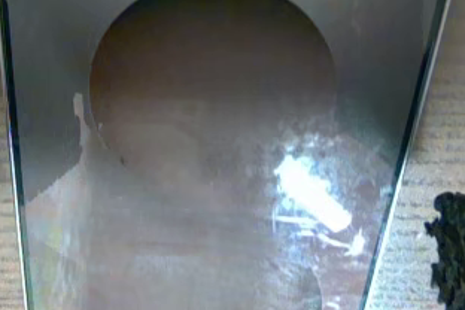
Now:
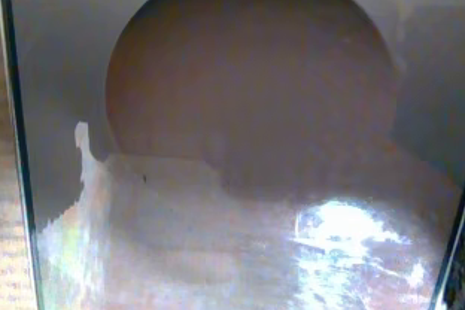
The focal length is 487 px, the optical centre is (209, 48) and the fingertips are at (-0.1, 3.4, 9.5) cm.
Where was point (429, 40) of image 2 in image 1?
[367, 27]
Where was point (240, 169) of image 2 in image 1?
[207, 153]
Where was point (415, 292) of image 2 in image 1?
[356, 260]
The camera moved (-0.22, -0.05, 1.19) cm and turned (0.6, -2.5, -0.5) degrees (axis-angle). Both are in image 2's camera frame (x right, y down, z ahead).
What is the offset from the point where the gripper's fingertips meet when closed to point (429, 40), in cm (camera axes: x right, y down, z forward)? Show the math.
Match in image 1: (367, 27)
Lens distortion: small
Without the rotation = (367, 27) rotated by (-0.6, 2.5, 0.5) degrees = (391, 33)
Disparity in x = 391 − 429 = -38 px
Pixels from centre = 391 − 209 = 182 px
Depth = (focal length × move right − pixels from centre × move ahead) ÷ disparity = (487 × (-0.22) − 182 × 1.19) ÷ (-38) = (-107.14 − 216.58) ÷ (-38) = -323.72 ÷ (-38) = 8.5 cm
Right of the camera = (x − centre x) × depth ÷ focal length = (429 − 209) × 8.5 ÷ 487 = 3.8 cm
Down from the camera = (y − centre y) × depth ÷ focal length = (40 − 48) × 8.5 ÷ 487 = -0.1 cm
Offset = (right, down, depth) − fingertips = (3.8, -0.1, 8.5) − (-0.1, 3.4, 9.5) = (3.9, -3.5, -1.0) cm
If I closed now, would that point be between the fingertips? no
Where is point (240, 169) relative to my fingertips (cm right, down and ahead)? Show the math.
Match in image 1: (207, 153)
Lens distortion: small
Without the rotation = (207, 153) rotated by (-0.6, 2.5, 0.5) degrees = (227, 159)
Disparity in x = 227 − 240 = -13 px
Pixels from centre = 227 − 209 = 18 px
Depth = (focal length × move right − pixels from centre × move ahead) ÷ disparity = (487 × (-0.22) − 18 × 1.19) ÷ (-13) = (-107.14 − 21.42) ÷ (-13) = -128.56 ÷ (-13) = 9.9 cm
Right of the camera = (x − centre x) × depth ÷ focal length = (240 − 209) × 9.9 ÷ 487 = 0.6 cm
Down from the camera = (y − centre y) × depth ÷ focal length = (169 − 48) × 9.9 ÷ 487 = 2.5 cm
Offset = (right, down, depth) − fingertips = (0.6, 2.5, 9.9) − (-0.1, 3.4, 9.5) = (0.7, -0.9, 0.4) cm
If I closed now, would that point be between the fingertips? maybe
